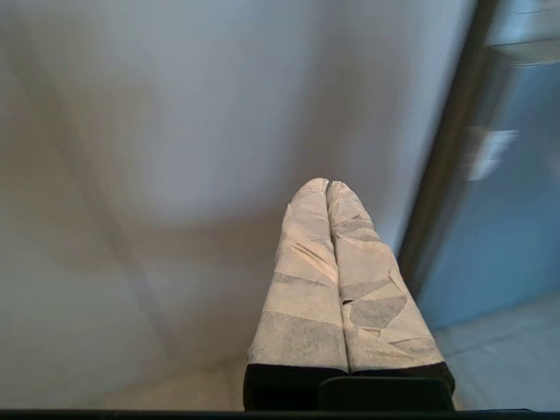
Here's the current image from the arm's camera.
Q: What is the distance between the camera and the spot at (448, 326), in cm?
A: approx. 105.1 centimetres
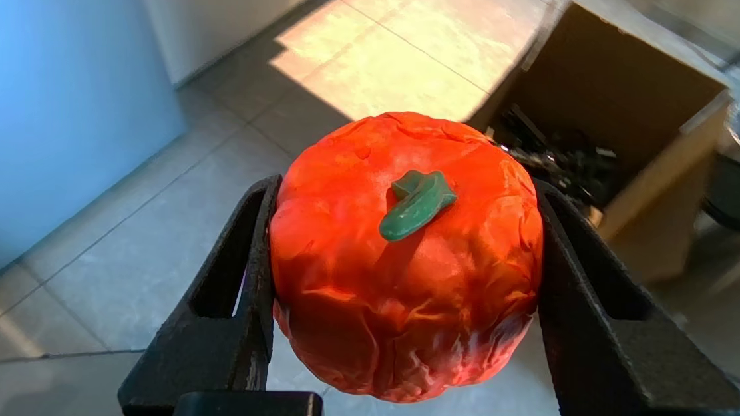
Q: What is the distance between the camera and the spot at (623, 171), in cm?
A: approx. 118.0 centimetres
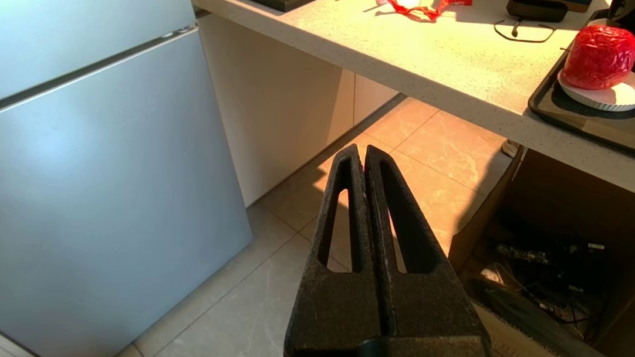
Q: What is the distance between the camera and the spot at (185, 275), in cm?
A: approx. 113.8 centimetres
